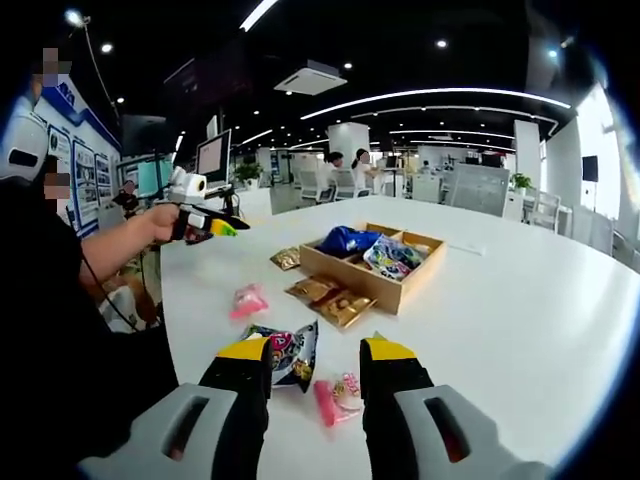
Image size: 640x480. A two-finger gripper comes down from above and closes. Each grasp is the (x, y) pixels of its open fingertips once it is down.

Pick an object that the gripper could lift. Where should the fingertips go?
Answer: [[227, 310], [269, 299]]

